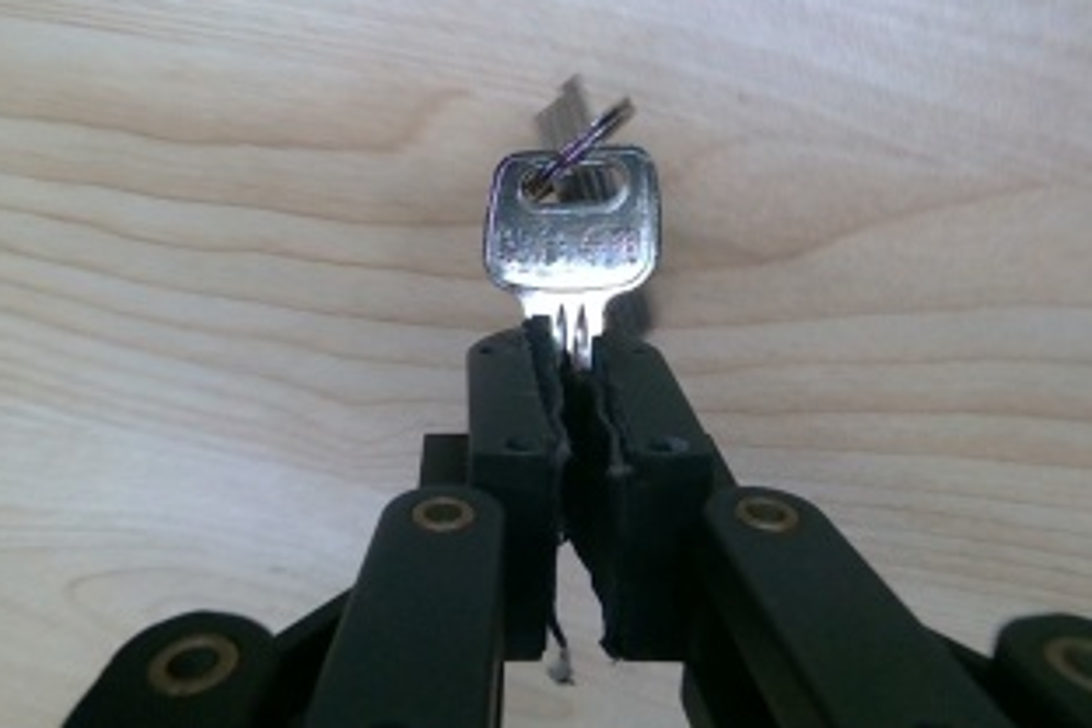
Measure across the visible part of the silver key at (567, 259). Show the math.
True span ≈ 2.5 cm
Edge pixels: (484, 259), (656, 259)
Span in the image = 656 − 484 = 172 px
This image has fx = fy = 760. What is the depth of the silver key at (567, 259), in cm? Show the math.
Distance from the camera = focal length × true span ÷ span in the image = 760 × 2.5 ÷ 172 = 11.0 cm
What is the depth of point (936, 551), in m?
0.156
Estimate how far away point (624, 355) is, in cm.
10.7
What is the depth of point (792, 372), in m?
0.150
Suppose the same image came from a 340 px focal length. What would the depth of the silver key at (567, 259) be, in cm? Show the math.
Distance from the camera = focal length × true span ÷ span in the image = 340 × 2.5 ÷ 172 = 4.9 cm
